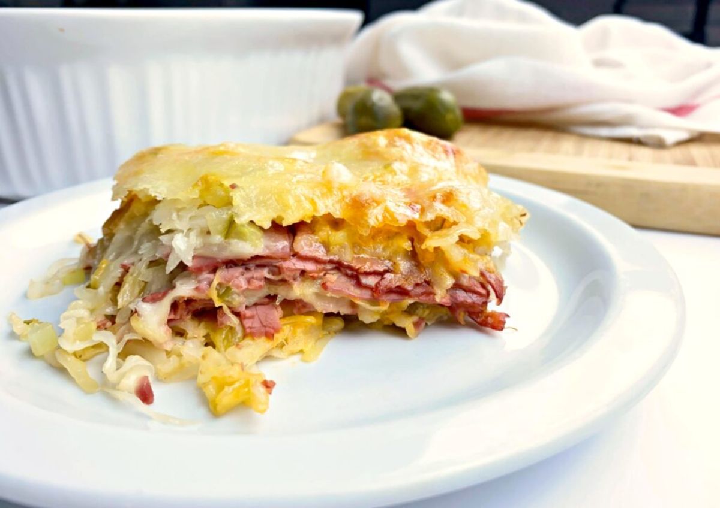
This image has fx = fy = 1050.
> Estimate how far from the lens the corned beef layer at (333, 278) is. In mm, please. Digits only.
277
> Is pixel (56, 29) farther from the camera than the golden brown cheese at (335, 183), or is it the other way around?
pixel (56, 29)
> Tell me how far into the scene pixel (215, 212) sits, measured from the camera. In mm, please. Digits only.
267
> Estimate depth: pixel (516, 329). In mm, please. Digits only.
282
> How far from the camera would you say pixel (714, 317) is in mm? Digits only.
302
